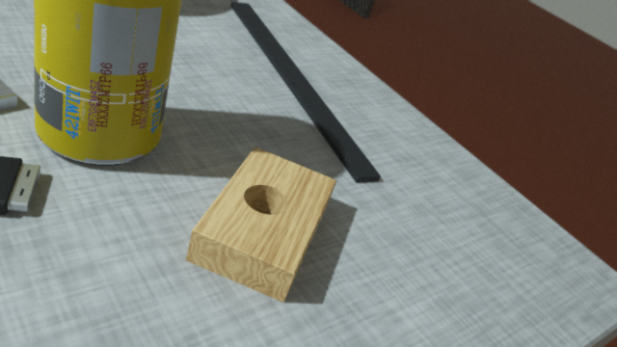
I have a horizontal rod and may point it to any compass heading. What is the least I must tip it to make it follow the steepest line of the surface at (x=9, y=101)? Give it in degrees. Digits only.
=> 89
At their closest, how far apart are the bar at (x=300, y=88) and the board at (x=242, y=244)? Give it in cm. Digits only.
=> 4
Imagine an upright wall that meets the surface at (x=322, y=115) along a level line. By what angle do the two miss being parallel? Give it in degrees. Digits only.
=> 90
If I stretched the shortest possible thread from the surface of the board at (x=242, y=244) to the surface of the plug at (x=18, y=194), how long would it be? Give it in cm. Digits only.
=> 7
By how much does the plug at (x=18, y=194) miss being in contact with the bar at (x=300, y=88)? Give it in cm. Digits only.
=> 18
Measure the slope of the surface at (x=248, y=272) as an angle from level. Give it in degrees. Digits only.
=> 90
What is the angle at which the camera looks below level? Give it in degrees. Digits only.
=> 35
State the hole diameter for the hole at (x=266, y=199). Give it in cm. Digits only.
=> 2
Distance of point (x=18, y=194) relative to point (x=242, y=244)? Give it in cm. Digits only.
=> 10
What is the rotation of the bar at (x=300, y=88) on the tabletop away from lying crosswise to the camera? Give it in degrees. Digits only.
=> 66
